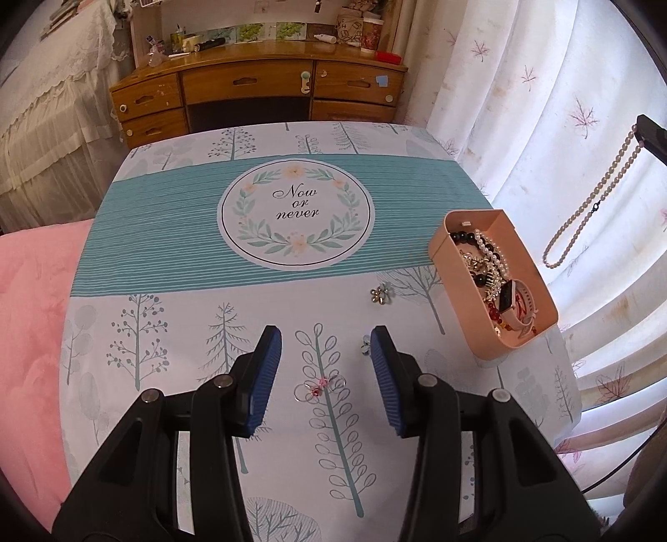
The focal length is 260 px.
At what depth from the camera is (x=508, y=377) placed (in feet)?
0.713

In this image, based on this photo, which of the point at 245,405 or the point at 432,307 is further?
the point at 432,307

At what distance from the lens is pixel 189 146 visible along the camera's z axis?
0.396m

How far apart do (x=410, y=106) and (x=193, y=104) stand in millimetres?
833

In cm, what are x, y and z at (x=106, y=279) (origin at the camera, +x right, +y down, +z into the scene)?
(-27.8, 2.1, 23.4)

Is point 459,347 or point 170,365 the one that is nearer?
point 170,365

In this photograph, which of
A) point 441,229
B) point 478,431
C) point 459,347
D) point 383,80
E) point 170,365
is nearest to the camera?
point 478,431

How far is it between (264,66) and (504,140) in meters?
0.802

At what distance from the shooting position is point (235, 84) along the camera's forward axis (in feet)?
2.403

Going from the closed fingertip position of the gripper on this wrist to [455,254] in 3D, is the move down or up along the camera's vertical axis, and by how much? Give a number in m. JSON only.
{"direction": "up", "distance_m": 0.043}

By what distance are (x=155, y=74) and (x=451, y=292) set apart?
1.133 meters

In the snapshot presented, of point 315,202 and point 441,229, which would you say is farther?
point 315,202

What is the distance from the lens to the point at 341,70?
2.432 ft

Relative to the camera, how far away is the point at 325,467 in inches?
6.52

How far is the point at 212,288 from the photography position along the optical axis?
0.818 ft

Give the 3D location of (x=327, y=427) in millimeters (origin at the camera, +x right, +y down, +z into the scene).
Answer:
(0, 141, 187)

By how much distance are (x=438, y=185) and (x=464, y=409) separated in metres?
0.398

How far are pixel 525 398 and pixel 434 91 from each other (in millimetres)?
814

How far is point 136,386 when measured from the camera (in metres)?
0.178

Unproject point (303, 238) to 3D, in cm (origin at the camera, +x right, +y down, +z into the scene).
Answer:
(-2.8, -2.8, 29.7)

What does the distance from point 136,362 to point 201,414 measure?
0.210m

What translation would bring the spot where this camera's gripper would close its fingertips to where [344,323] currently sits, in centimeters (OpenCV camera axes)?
(1.7, 2.4, 11.3)

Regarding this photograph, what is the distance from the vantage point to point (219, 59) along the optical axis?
641 mm

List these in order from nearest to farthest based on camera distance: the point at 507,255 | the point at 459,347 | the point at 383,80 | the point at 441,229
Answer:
the point at 459,347 < the point at 441,229 < the point at 507,255 < the point at 383,80

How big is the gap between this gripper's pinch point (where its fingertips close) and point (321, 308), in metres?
0.120

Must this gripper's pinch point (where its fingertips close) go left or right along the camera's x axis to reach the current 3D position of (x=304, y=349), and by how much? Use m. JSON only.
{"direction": "left", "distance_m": 0.021}

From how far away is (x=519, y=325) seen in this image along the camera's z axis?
232 mm
